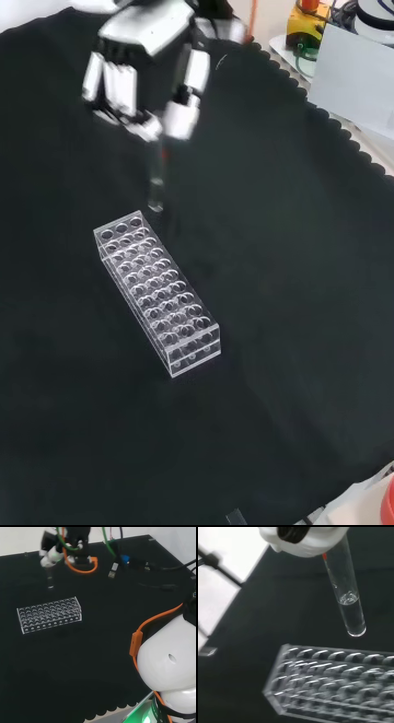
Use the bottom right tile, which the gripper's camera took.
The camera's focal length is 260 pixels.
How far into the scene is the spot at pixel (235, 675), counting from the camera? about 48.1 centimetres
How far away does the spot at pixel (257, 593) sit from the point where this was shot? about 64.0 centimetres
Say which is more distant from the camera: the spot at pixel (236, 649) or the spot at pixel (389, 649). the spot at pixel (236, 649)
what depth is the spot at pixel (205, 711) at about 44.4 centimetres
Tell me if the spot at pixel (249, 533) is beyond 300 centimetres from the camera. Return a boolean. false
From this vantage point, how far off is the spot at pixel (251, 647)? about 52.1 centimetres
